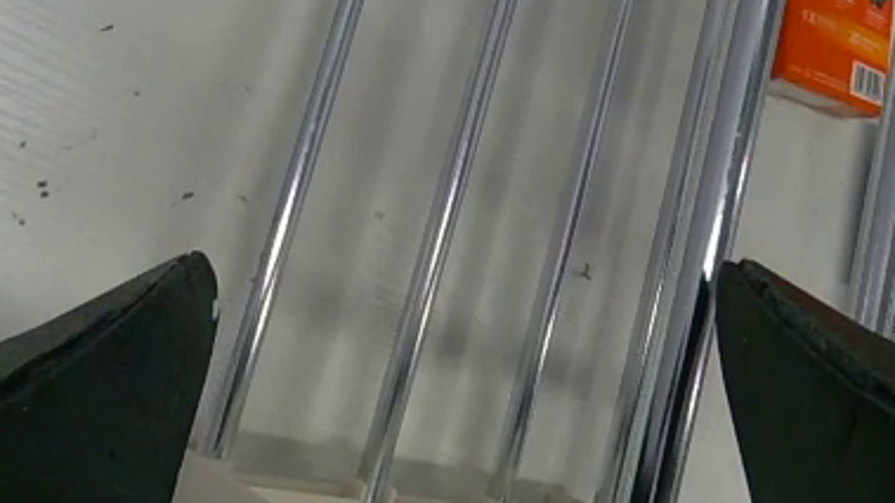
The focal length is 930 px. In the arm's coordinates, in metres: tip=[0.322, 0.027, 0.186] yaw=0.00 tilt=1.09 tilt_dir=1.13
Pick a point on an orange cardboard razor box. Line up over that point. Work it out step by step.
Orange cardboard razor box: at (839, 15)
Where the gripper would land: (137, 242)
Offset right in the picture ≈ 0.339 m
Offset up in the picture ≈ 0.112 m
Picture right, in the arm's axes = (cos(yaw), sin(yaw)) = (cos(0.00), sin(0.00)) = (1.000, 0.000)
Picture up, in the arm's axes = (-sin(yaw), cos(yaw)) = (0.000, 1.000)
Move = offset right × picture right + offset up × picture up = 0.339 × (1.000, 0.000) + 0.112 × (0.000, 1.000) = (0.339, 0.112) m
Goal = tip + move = (0.322, 0.027) + (0.339, 0.112) = (0.661, 0.139) m
Distance to move = √(0.339² + 0.112²) = 0.357 m
Lined up already (within 0.02 m)? 0.357 ≥ 0.02, so no
